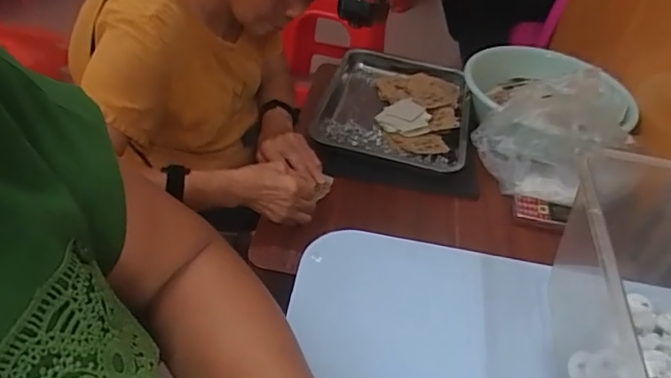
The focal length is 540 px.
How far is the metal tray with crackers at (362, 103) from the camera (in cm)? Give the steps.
Endpoints: (320, 98), (469, 134)
Real span ≈ 27.5 cm
Apparent span = √((469 - 320)² + (134 - 98)²) = 153 px
Distance from the camera = focal length · real span / apparent span = 540 · 27.5 / 153 = 97.1 cm
